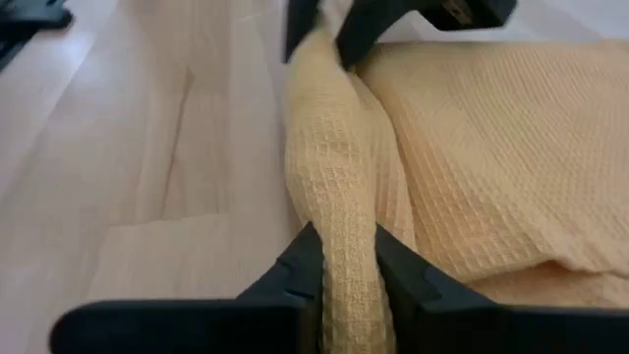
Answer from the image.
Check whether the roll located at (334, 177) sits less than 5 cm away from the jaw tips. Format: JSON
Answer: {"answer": true}
